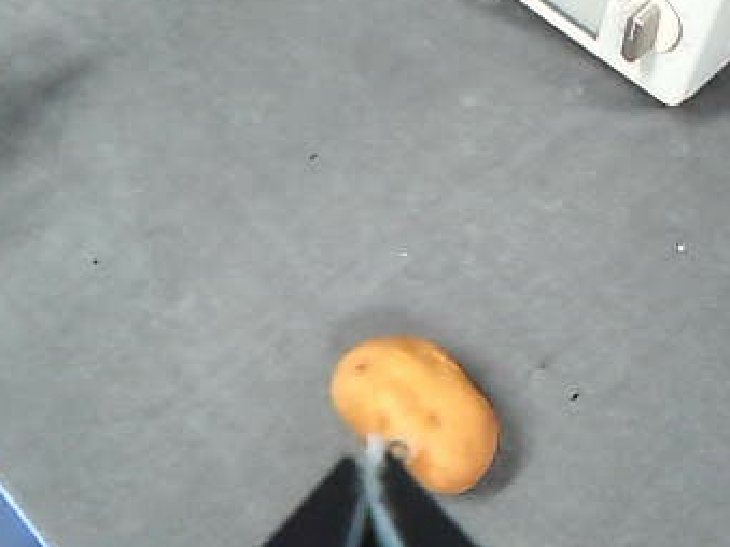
which one closer to camera, the spot at (261, 89) or the potato near (418, 412)?

Looking at the spot at (261, 89) and the potato near (418, 412), the camera sits closer to the potato near (418, 412).

700 millimetres: is the spot at (492, 265) farther than that from the camera?

no

how far away is the spot at (24, 505) from the camera in this shot
A rough figure will do.

The photo places the spot at (24, 505) at a depth of 495 millimetres.

